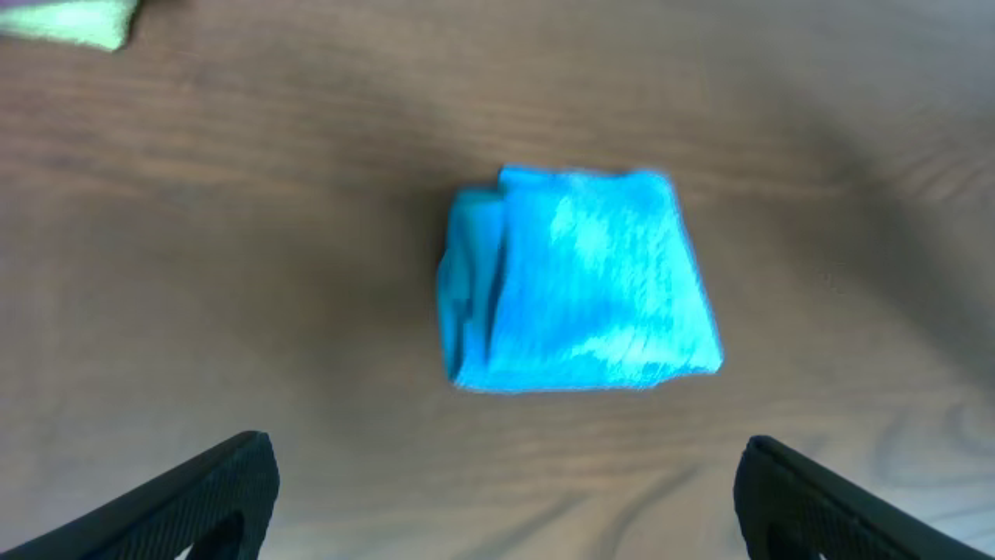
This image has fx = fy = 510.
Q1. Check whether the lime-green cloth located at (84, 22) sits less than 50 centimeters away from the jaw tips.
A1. yep

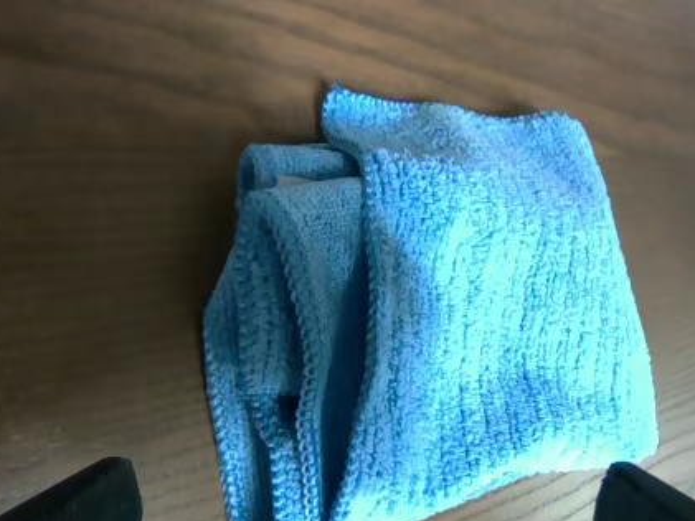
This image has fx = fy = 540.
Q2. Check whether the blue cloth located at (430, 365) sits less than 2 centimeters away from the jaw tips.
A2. nope

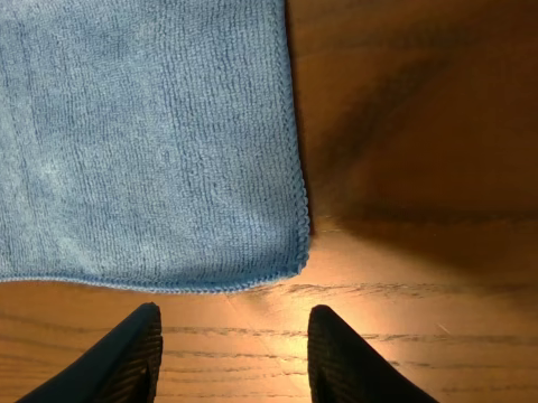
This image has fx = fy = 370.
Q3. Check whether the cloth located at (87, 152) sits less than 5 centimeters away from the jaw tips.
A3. nope

